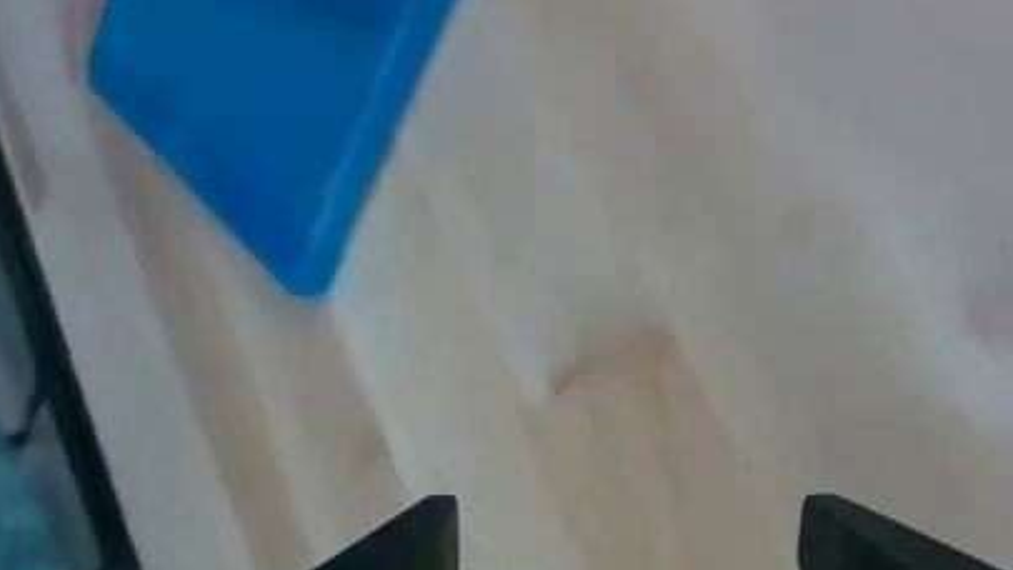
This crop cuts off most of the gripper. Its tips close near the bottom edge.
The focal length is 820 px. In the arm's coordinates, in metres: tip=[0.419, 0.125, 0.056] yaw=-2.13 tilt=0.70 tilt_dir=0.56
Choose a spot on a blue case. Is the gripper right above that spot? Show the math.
Blue case: pixel (261, 53)
Spot straight below the gripper: (816, 485)
Offset right in the picture ~ -0.159 m
Offset up in the picture ~ 0.109 m
Picture right, in the arm's axes = (cos(yaw), sin(yaw)) = (cos(-2.13), sin(-2.13)) = (-0.531, -0.848)
Picture up, in the arm's axes = (-sin(yaw), cos(yaw)) = (0.848, -0.531)
Move = offset right * picture right + offset up * picture up = -0.159 * (-0.531, -0.848) + 0.109 * (0.848, -0.531) = (0.177, 0.077) m
Goal = tip + move = (0.419, 0.125) + (0.177, 0.077) = (0.596, 0.202) m
Distance to move = sqrt(0.177**2 + 0.077**2) = 0.193 m
Lined up (within 0.02 m)? 0.193 >= 0.02, so no
